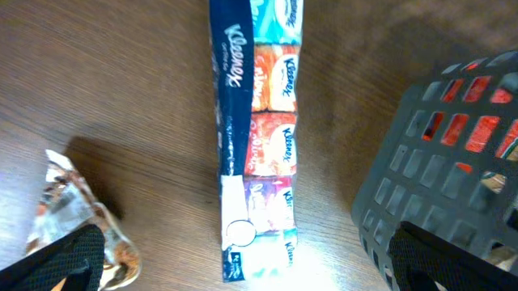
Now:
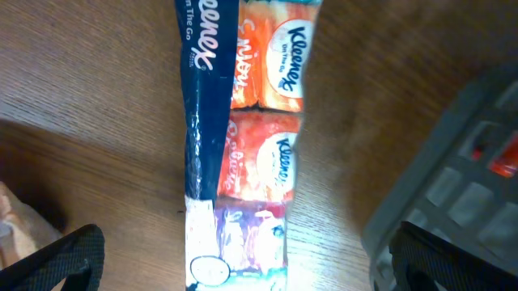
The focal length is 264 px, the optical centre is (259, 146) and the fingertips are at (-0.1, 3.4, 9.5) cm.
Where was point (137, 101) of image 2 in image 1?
[179, 118]
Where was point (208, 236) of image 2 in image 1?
[240, 203]
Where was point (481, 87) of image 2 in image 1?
[416, 90]
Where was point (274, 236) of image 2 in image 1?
[286, 200]
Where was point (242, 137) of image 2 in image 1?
[259, 130]
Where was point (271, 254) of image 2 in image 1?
[285, 215]
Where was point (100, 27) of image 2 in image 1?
[154, 69]
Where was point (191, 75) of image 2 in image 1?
[226, 91]
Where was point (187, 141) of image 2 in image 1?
[223, 134]
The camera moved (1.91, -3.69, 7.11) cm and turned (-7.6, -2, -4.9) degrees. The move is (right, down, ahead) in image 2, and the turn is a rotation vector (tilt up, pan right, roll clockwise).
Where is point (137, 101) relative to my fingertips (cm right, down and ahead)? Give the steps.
In image 1: (179, 118)
Lens distortion: small
Without the rotation = (179, 118) rotated by (7.6, 2, 4.9) degrees = (191, 76)
Disparity in x = 191 − 137 = 54 px
Pixels from centre = 191 − 259 = -68 px
Depth = (focal length × move right − pixels from centre × move ahead) ÷ disparity = (264 × 1.91 − (-68) × 7.11) ÷ 54 = (504.24 − (-483.48)) ÷ 54 = 987.72 ÷ 54 = 18.3 cm
Right of the camera = (x − centre x) × depth ÷ focal length = (137 − 259) × 18.3 ÷ 264 = -8.5 cm
Down from the camera = (y − centre y) × depth ÷ focal length = (101 − 146) × 18.3 ÷ 264 = -3.1 cm
Offset = (right, down, depth) − fingertips = (-8.5, -3.1, 18.3) − (-0.1, 3.4, 9.5) = (-8.4, -6.5, 8.8) cm
Between the fingers? no
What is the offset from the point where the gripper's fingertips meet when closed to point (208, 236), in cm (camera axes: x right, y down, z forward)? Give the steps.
In image 1: (240, 203)
Lens distortion: small
Without the rotation = (240, 203) rotated by (7.6, 2, 4.9) degrees = (246, 166)
Disparity in y = 166 − 236 = -70 px
Pixels from centre = 166 − 146 = 20 px
Depth = (focal length × move down − pixels from centre × move ahead) ÷ disparity = (264 × (-3.69) − 20 × 7.11) ÷ (-70) = (-974.16 − 142.2) ÷ (-70) = -1116.36 ÷ (-70) = 15.9 cm
Right of the camera = (x − centre x) × depth ÷ focal length = (208 − 259) × 15.9 ÷ 264 = -3.1 cm
Down from the camera = (y − centre y) × depth ÷ focal length = (236 − 146) × 15.9 ÷ 264 = 5.4 cm
Offset = (right, down, depth) − fingertips = (-3.1, 5.4, 15.9) − (-0.1, 3.4, 9.5) = (-3.0, 2.0, 6.4) cm
Between the fingers? no
